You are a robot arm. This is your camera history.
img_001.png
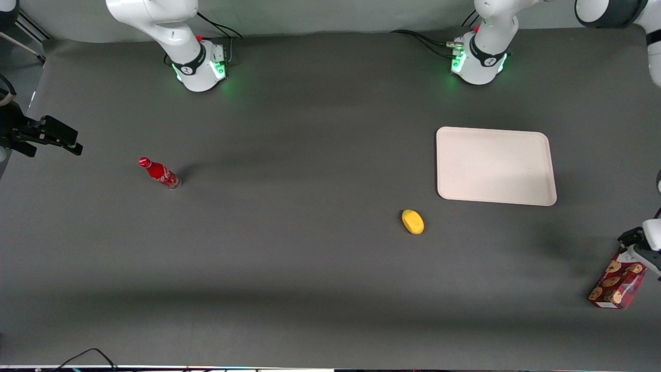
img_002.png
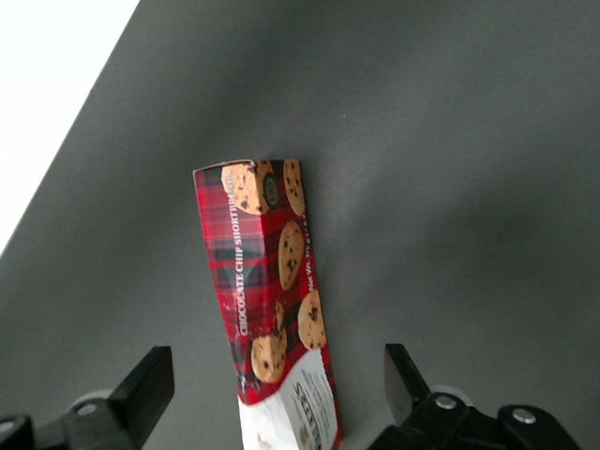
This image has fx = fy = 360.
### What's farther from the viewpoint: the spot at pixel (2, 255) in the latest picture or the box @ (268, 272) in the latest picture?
The spot at pixel (2, 255) in the latest picture is the more distant one.

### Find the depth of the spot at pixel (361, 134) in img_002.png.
The camera is 28.2 cm from the spot at pixel (361, 134) in img_002.png.

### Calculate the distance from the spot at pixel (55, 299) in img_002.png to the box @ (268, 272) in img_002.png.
~27.8 cm

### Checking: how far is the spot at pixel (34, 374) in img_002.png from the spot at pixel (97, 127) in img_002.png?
About 27.6 cm apart.

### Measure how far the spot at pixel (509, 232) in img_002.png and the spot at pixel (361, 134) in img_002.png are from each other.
My estimate is 13.3 cm.

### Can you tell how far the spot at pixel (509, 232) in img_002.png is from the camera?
The camera is 26.8 cm from the spot at pixel (509, 232) in img_002.png.

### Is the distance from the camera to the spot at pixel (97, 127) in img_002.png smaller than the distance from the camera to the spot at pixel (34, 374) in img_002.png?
yes

